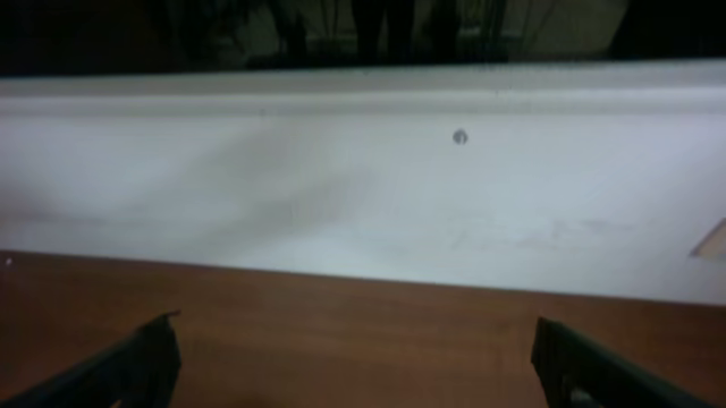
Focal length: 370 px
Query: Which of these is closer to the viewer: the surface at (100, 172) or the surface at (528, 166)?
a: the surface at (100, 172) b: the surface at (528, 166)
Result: b
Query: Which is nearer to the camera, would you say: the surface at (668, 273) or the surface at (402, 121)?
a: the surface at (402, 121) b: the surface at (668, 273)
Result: a
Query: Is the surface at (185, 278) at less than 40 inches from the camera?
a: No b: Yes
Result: b
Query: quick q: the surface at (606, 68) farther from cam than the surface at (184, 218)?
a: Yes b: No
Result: b
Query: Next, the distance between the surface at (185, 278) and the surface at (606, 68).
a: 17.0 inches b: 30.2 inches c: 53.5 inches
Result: b
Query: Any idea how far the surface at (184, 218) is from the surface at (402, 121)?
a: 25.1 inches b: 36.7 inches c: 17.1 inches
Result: c
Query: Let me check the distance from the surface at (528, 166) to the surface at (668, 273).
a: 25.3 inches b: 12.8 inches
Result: b
